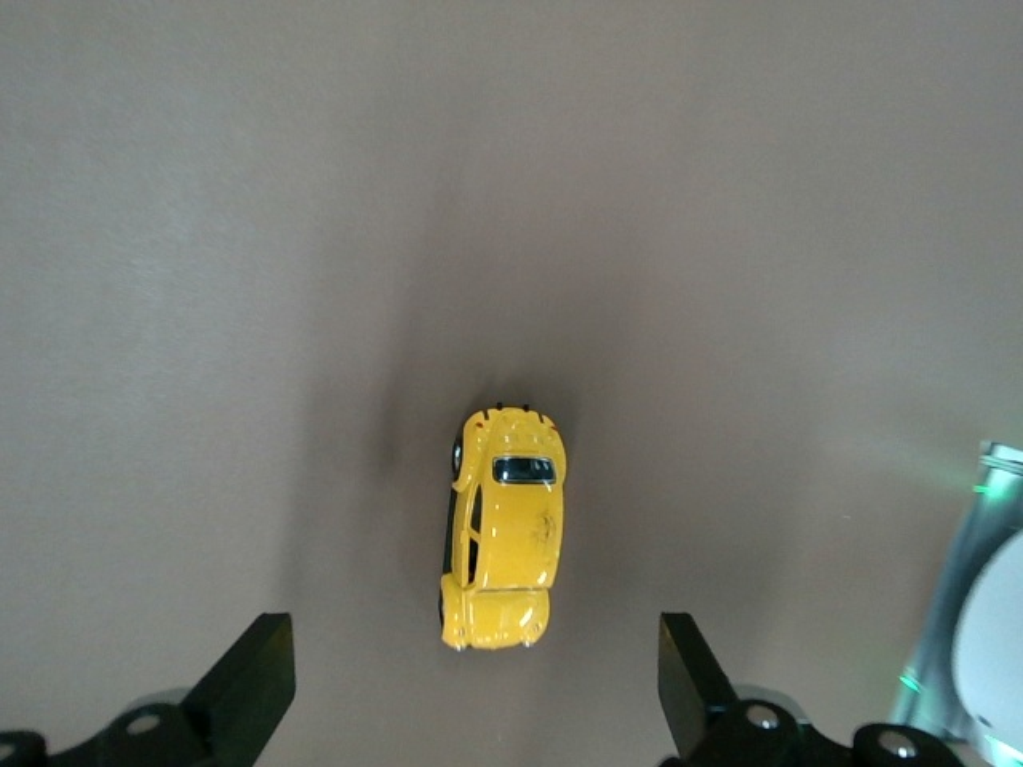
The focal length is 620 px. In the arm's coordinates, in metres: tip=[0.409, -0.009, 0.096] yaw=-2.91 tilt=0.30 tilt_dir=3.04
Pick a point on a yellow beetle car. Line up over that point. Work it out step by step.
Yellow beetle car: pixel (502, 523)
Going straight down, the gripper lands at: (423, 494)
Offset right in the image ≈ 0.025 m
Offset up in the image ≈ -0.002 m
Image right, in the arm's axes = (cos(yaw), sin(yaw)) = (cos(-2.91), sin(-2.91)) = (-0.973, -0.230)
Image up, in the arm's axes = (-sin(yaw), cos(yaw)) = (0.230, -0.973)
Move = offset right × image right + offset up × image up = 0.025 × (-0.973, -0.230) + (-0.002) × (0.230, -0.973) = (-0.025, -0.004) m
New position = tip + move = (0.409, -0.009) + (-0.025, -0.004) = (0.384, -0.013) m
Distance to move = √((-0.025)² + (-0.004)²) = 0.025 m
Lined up already (within 0.02 m)? 0.025 ≥ 0.02, so no
